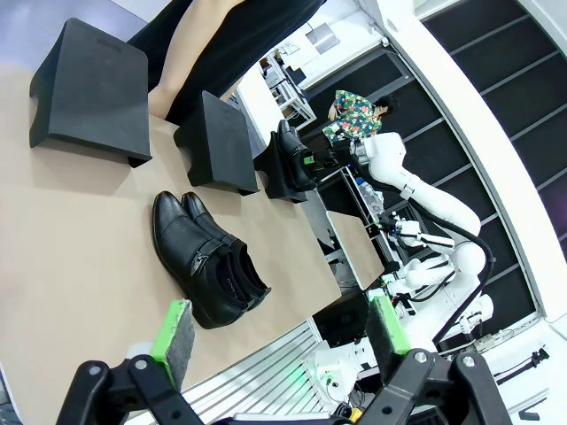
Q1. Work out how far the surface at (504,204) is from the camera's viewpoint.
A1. roughly 3.786 m

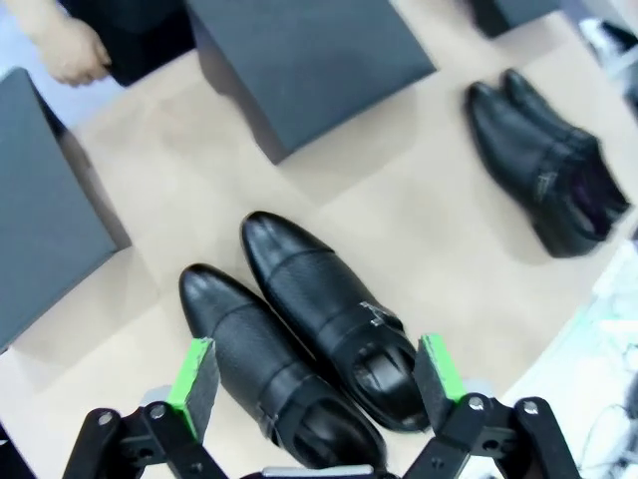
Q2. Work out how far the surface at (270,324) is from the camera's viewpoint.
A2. roughly 0.315 m

